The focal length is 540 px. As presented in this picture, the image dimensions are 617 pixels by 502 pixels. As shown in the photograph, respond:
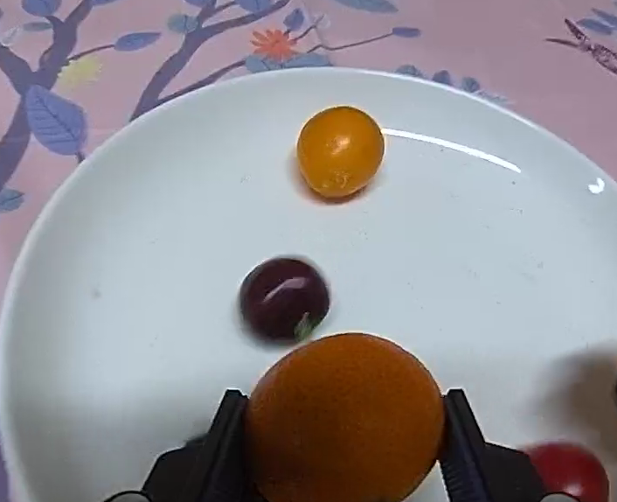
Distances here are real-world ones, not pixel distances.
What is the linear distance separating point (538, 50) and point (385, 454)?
0.347 m

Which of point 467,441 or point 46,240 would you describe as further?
point 46,240

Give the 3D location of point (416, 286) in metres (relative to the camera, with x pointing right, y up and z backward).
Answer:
(0.042, -0.014, -0.205)

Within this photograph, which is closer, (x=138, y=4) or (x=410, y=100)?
(x=410, y=100)

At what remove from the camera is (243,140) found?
22.3cm

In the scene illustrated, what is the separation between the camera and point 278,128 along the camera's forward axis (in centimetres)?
22.9

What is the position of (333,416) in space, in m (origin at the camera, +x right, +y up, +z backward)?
(0.005, -0.031, -0.099)

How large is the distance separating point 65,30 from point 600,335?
1.071ft

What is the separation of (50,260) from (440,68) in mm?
246

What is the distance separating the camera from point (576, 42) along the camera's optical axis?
14.56 inches

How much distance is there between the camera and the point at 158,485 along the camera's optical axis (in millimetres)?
82

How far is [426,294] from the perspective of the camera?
0.203 m

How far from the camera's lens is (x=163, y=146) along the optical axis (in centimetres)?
20.6

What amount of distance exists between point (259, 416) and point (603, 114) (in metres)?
0.314

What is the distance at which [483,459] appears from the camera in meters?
0.087

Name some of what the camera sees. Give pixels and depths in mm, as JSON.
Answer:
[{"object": "small orange fruit", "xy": [340, 151], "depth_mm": 207}, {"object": "mandarin", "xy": [344, 429], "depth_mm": 97}, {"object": "white plate", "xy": [523, 259], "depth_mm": 219}, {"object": "dark cherry", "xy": [285, 300], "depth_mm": 165}, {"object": "red fruit", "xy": [571, 473], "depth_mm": 132}]

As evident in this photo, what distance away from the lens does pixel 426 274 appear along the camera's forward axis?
20.9cm

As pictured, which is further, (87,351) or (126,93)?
(126,93)
